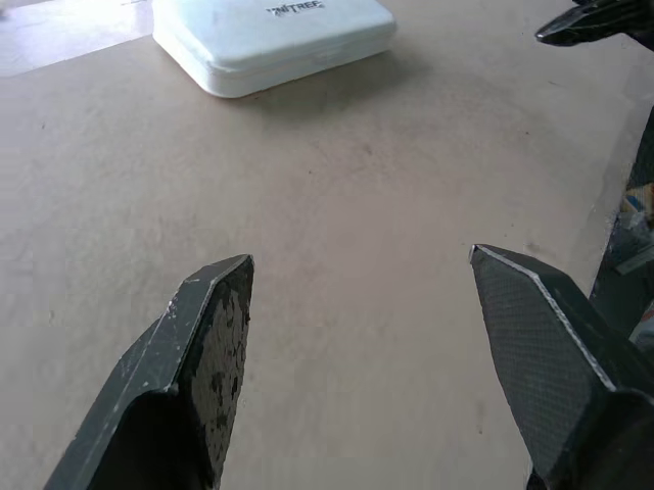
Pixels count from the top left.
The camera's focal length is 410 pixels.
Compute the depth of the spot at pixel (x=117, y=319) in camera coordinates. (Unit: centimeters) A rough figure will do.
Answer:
17 cm.
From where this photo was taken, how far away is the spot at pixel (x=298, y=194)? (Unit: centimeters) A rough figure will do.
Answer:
24 cm.
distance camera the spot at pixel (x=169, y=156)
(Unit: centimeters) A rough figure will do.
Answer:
23 cm.
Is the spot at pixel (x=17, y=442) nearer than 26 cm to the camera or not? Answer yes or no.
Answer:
Yes.
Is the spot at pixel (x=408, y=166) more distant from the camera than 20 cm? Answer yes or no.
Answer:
Yes.
